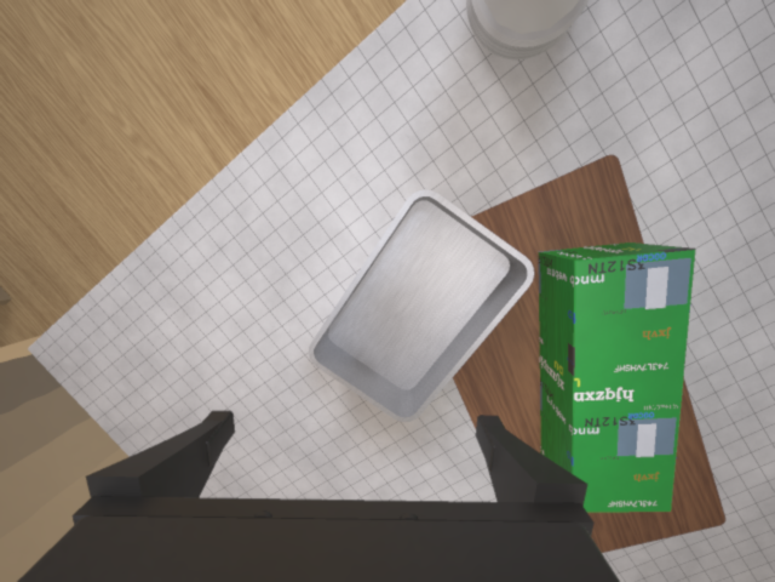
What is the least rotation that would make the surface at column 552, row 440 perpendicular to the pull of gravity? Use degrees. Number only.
90
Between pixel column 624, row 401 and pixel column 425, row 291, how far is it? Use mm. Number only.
180
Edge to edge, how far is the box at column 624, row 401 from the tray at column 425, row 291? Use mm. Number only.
22
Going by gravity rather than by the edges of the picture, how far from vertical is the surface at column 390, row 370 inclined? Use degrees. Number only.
90
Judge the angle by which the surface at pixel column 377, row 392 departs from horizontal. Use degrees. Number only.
90
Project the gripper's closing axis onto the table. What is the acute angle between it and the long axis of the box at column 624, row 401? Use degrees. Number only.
82
